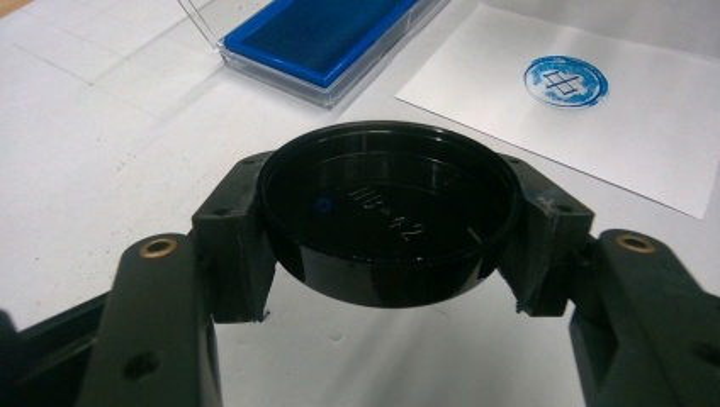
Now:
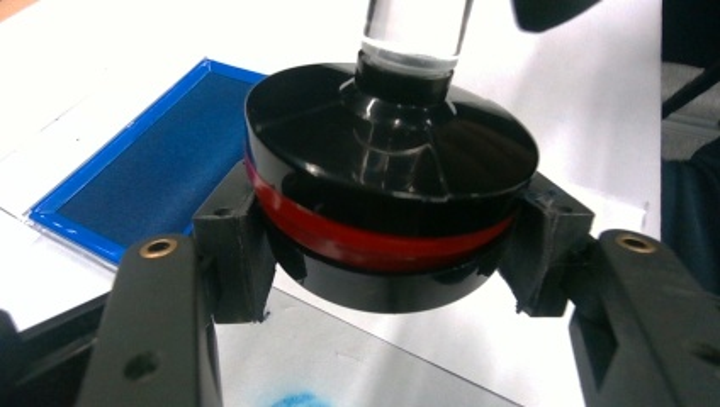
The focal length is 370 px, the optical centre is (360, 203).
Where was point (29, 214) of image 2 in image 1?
[223, 41]
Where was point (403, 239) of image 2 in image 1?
moved
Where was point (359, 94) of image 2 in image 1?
moved
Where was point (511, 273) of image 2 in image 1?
on the gripper
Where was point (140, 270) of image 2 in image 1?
on the gripper
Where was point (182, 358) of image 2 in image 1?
on the gripper
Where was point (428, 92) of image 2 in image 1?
moved
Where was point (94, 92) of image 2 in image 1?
out of view
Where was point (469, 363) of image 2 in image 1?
[575, 159]
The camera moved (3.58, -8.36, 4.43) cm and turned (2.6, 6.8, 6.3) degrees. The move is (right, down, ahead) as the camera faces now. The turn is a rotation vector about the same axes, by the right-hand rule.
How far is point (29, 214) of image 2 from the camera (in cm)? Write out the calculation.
Same point in image 1: (223, 41)
Lens distortion: small
Without the rotation = (223, 41) rotated by (-2.6, -6.8, -6.3) degrees = (157, 71)
Parallax in y = 71 - 214 = -143 px
Pixels from centre = 71 - 203 = -132 px
Depth = (focal length × move down - pixels from centre × move ahead) / parallax = (370 × (-8.36) - (-132) × 4.43) / (-143) = (-3093.2 - (-584.76)) / (-143) = -2508.44 / (-143) = 17.5 cm
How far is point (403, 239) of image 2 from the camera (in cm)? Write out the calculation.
Same point in image 1: it moved, so can't triangulate
Estimated depth ≈ 5.5 cm
